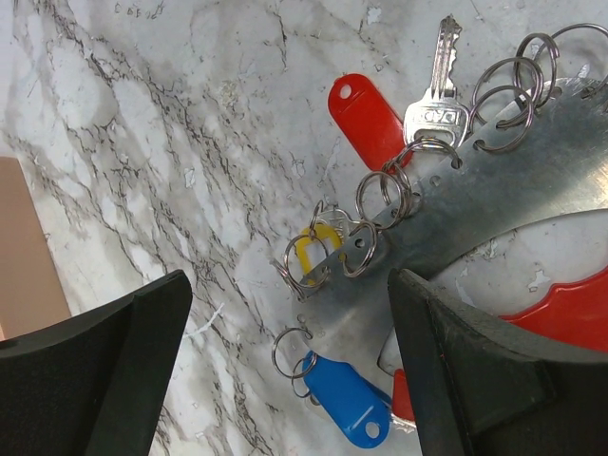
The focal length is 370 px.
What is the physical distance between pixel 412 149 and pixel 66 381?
0.14 metres

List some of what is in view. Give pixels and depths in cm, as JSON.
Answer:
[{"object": "silver key", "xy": [435, 90], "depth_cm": 14.8}, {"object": "yellow tag", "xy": [313, 255], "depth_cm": 17.4}, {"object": "red tag", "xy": [366, 119], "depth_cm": 15.9}, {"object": "blue tag", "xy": [347, 399], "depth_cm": 16.2}]

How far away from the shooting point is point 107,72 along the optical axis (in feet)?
0.77

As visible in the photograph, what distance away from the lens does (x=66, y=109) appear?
25.5 cm

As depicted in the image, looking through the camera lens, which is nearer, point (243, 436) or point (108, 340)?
point (108, 340)

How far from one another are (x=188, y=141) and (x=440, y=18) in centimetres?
13.7

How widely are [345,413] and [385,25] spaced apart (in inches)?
6.57

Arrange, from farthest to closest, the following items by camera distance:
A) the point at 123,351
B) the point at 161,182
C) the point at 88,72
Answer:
the point at 88,72
the point at 161,182
the point at 123,351

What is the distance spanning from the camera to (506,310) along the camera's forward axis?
14.0 cm

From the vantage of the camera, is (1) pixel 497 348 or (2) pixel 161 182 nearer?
(1) pixel 497 348

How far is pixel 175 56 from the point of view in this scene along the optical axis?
0.682 feet

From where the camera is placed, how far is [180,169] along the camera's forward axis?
0.21m

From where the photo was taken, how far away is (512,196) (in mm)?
136

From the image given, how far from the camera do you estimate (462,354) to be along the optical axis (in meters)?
0.08

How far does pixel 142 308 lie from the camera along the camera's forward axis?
105mm

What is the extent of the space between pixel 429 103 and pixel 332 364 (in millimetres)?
120

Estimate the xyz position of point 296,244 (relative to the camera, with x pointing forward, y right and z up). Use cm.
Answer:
(17.7, -0.5, -0.6)

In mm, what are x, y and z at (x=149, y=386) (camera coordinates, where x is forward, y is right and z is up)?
(109, -47, -45)
